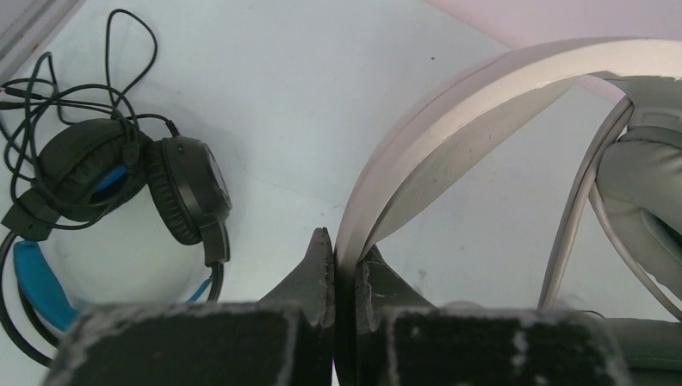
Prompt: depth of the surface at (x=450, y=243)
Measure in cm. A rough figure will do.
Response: The depth is 48 cm.

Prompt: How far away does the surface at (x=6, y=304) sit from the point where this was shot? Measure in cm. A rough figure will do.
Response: Looks like 34 cm.

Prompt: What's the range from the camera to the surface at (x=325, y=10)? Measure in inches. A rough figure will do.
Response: The surface at (x=325, y=10) sits about 21 in away.

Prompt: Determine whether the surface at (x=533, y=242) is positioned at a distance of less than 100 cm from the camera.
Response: yes

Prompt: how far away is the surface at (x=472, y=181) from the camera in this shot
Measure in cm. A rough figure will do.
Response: 53 cm.

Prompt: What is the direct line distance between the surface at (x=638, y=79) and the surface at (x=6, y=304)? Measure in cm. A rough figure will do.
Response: Roughly 47 cm.

